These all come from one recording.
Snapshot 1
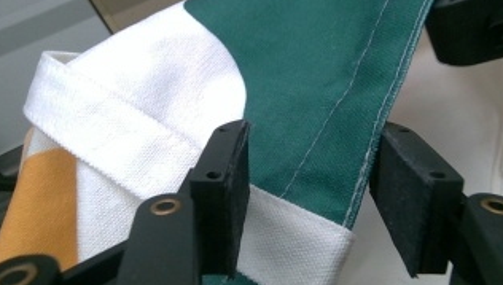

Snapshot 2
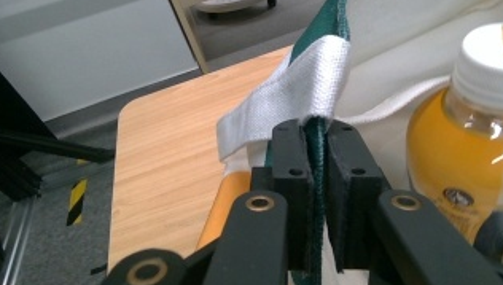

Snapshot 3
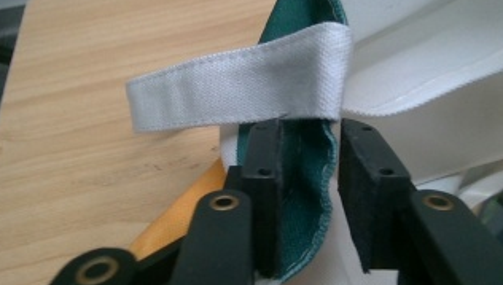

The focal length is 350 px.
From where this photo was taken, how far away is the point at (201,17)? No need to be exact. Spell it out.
two hundred sixty-two millimetres
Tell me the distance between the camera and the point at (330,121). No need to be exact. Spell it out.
ninety-nine millimetres
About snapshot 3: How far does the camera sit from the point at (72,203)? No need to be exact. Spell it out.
one hundred eighty-seven millimetres
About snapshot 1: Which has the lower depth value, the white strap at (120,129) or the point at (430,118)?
the white strap at (120,129)
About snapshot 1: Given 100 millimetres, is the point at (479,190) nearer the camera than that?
no
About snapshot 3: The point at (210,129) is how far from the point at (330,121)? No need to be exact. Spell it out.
one hundred fourteen millimetres
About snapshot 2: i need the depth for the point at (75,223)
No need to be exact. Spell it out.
one thousand one hundred sixty-three millimetres
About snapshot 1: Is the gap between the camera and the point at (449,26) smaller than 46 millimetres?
no
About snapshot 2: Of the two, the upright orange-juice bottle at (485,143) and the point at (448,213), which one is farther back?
the point at (448,213)
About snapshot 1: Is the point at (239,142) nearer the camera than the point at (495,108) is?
yes
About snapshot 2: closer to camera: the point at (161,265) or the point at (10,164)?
the point at (161,265)
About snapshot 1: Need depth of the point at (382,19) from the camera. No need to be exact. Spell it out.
one hundred nineteen millimetres
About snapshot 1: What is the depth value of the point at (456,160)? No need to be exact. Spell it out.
two hundred thirty millimetres
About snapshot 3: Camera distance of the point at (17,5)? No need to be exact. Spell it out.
one thousand two hundred thirty-six millimetres
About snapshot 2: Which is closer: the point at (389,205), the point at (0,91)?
the point at (389,205)
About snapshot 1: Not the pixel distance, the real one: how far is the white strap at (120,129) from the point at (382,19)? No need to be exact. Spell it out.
ninety-six millimetres
